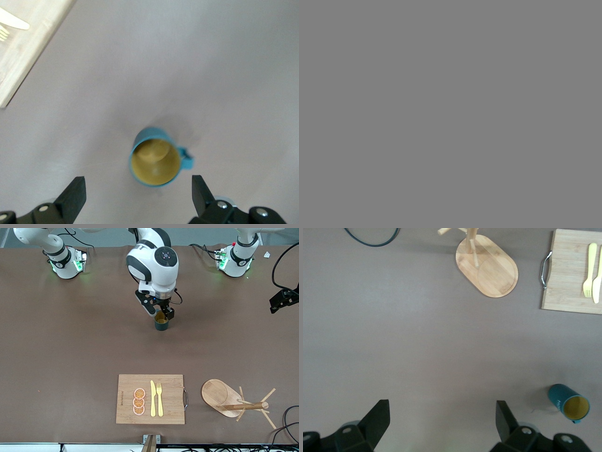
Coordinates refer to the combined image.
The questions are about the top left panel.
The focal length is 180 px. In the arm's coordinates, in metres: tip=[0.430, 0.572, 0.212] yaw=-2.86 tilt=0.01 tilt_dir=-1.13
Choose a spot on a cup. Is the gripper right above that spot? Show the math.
Cup: at (155, 162)
Where the gripper would land: (144, 133)
Offset right in the picture ≈ 0.022 m
Offset up in the picture ≈ -0.058 m
Picture right, in the arm's axes = (cos(yaw), sin(yaw)) = (cos(-2.86), sin(-2.86)) = (-0.961, -0.278)
Picture up, in the arm's axes = (-sin(yaw), cos(yaw)) = (0.278, -0.961)
Move = offset right × picture right + offset up × picture up = 0.022 × (-0.961, -0.278) + (-0.058) × (0.278, -0.961) = (-0.037, 0.050) m
Goal = tip + move = (0.430, 0.572) + (-0.037, 0.050) = (0.393, 0.622) m
Distance to move = √((-0.037)² + 0.050²) = 0.062 m
Lined up (within 0.02 m)? 0.062 ≥ 0.02, so no
